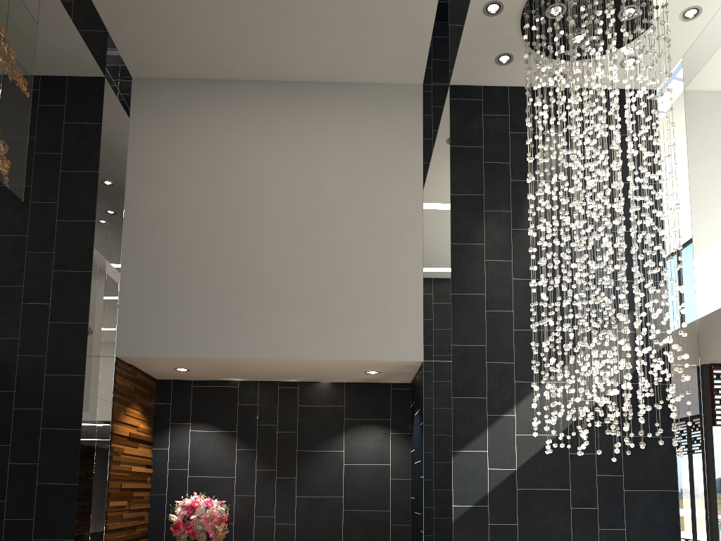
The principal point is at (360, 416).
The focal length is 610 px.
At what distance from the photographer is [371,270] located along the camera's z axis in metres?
6.48

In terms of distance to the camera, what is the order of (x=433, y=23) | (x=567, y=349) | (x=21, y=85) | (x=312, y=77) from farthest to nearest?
1. (x=312, y=77)
2. (x=433, y=23)
3. (x=21, y=85)
4. (x=567, y=349)

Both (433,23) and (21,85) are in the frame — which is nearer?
(21,85)

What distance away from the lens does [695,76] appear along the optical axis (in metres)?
6.73

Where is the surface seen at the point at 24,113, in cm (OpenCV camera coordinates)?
(-294, -265, 532)

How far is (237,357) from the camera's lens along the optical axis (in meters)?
6.33

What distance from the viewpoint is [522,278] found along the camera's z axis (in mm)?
6497

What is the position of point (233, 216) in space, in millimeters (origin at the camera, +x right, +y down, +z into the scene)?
(-1365, -2145, 6522)

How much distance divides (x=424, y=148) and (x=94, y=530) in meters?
5.32

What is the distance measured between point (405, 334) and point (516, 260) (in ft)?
4.75

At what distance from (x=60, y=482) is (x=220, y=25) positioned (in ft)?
15.7

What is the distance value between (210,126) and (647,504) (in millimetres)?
6146

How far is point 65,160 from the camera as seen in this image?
656cm

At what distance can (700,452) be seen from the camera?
20.7 feet

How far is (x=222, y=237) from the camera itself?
256 inches

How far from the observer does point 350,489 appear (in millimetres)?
7473

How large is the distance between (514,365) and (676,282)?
1.85 metres

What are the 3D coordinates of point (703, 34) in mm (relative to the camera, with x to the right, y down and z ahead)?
(3370, -3759, 5972)

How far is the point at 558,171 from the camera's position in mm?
6656

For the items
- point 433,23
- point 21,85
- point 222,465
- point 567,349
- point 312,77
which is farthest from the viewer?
point 222,465

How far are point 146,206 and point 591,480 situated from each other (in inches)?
217
